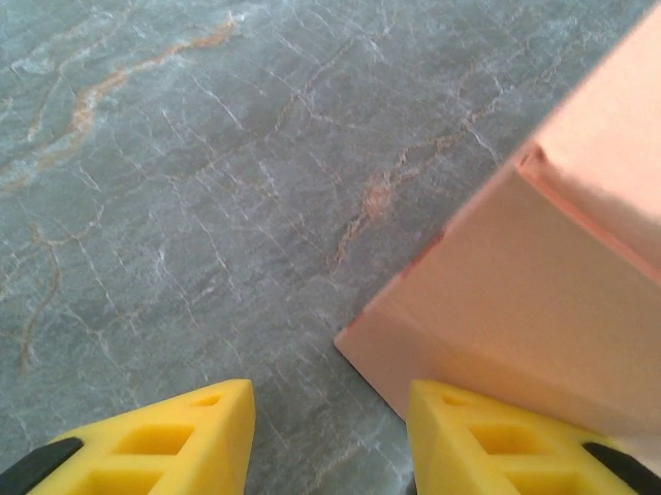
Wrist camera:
1. the camera and the paper box located at x=547, y=278 less than 90 mm apart?
(A) Yes
(B) No
(A)
2. Estimate depth: the spot at x=623, y=312.
(A) 149 mm
(B) 87 mm
(C) 51 mm
(C)
3. please estimate depth for the spot at x=298, y=374
(A) 259 mm
(B) 519 mm
(C) 129 mm
(D) 1040 mm
(C)
